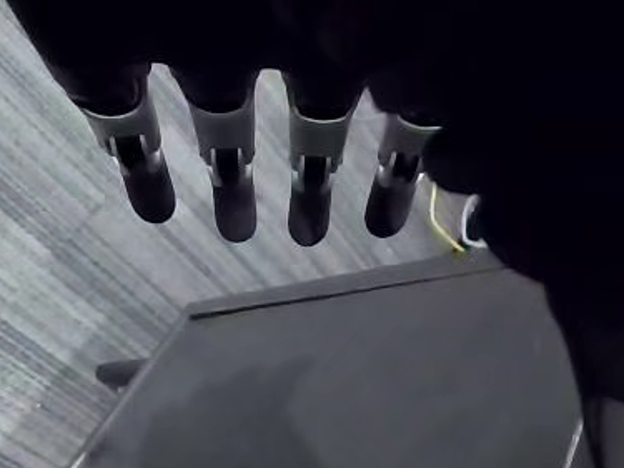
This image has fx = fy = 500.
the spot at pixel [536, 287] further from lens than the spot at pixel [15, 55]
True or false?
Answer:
False.
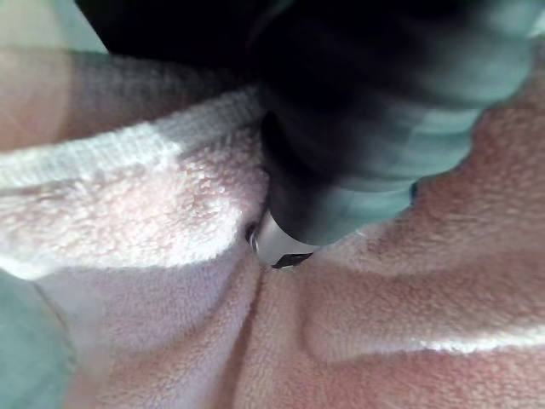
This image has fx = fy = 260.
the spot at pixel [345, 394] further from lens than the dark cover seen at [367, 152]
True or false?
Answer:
True.
